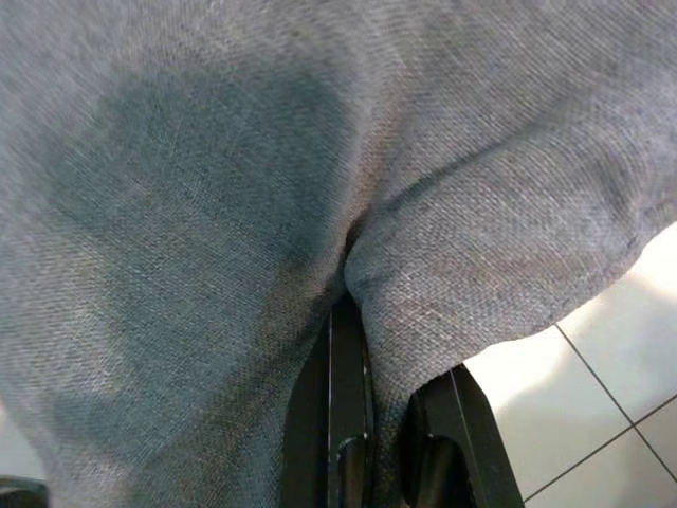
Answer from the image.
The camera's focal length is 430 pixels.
Input: Which of point column 642, row 356 and point column 38, row 372 is at the greater distance from the camera?
Output: point column 642, row 356
Input: Please tell me the depth of point column 474, row 303 as seen from the camera. Answer in inches. Just the number.
Output: 3
Input: Give me the range from the camera to point column 463, row 239. Answer in inches. Just the number.
Output: 3
Input: How far is point column 642, row 356 from point column 463, row 239? Answer in inches. Just the number.
Output: 29
Input: Along the viewing direction, how far away is point column 435, row 301? Answer in inches. Just the number.
Output: 3
Input: From where this photo was taken, how far away is point column 585, row 225? Answer in inches. Just the number.
Output: 3
Input: How far away from the viewer does point column 476, row 205 sit? Answer in inches. Just the number.
Output: 3
